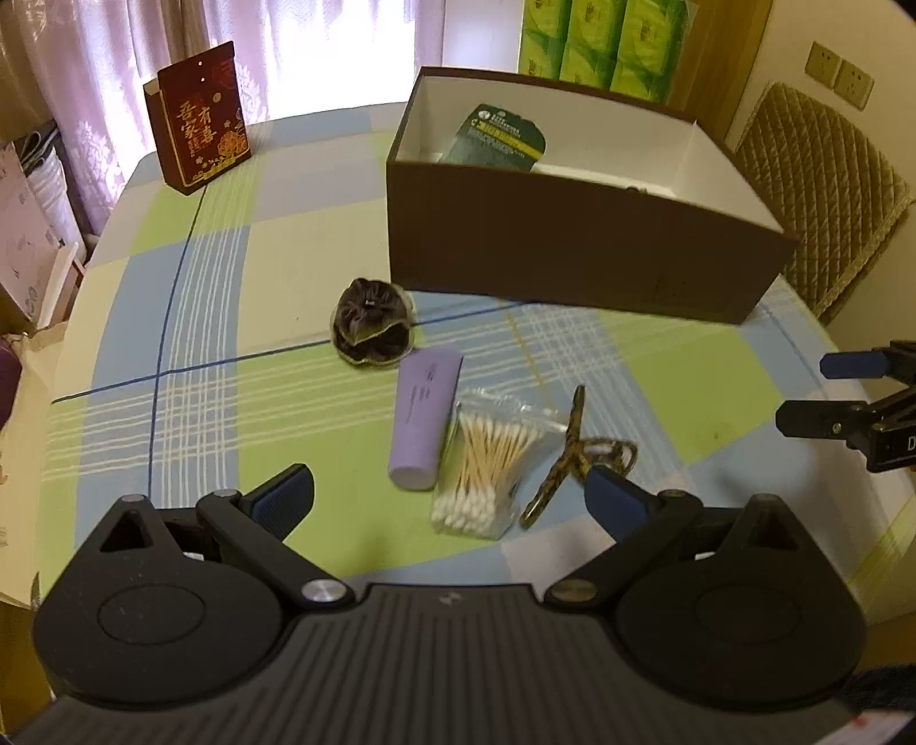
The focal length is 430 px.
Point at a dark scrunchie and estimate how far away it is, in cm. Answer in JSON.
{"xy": [372, 321], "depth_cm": 27.3}
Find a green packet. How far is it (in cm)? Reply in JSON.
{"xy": [497, 138], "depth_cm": 39.9}
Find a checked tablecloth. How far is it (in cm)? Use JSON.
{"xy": [228, 298], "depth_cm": 32.1}
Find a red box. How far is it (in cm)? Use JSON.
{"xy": [200, 122], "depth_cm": 35.4}
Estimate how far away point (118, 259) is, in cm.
34.2
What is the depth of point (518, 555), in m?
0.222
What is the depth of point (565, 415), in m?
0.271
